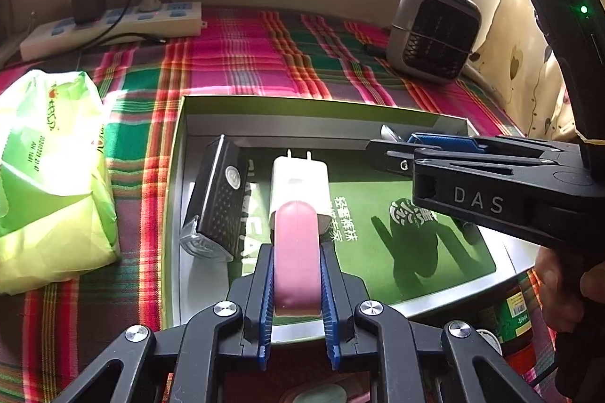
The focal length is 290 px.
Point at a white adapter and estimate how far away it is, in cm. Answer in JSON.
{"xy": [295, 179], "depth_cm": 15.9}
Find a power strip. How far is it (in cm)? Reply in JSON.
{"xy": [178, 20], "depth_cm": 28.6}
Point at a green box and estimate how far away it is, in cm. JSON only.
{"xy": [453, 268], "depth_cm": 16.6}
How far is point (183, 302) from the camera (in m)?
0.12
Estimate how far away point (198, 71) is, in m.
0.26
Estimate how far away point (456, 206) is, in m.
0.09
